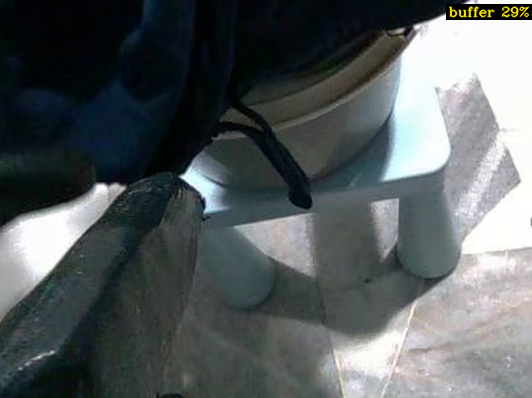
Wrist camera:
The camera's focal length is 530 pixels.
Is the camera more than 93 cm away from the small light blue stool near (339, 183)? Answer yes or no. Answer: No.
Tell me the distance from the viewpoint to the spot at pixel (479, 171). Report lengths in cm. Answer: 72.7 cm.
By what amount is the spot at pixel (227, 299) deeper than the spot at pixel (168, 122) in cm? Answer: 52.6 cm.
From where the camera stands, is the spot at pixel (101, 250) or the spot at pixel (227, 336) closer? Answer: The spot at pixel (101, 250).
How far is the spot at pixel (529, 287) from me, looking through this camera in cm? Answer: 64.7 cm.
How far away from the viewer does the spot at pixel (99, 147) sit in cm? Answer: 21.0 cm.
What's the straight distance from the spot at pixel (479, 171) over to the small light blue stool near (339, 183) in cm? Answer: 33.8 cm.
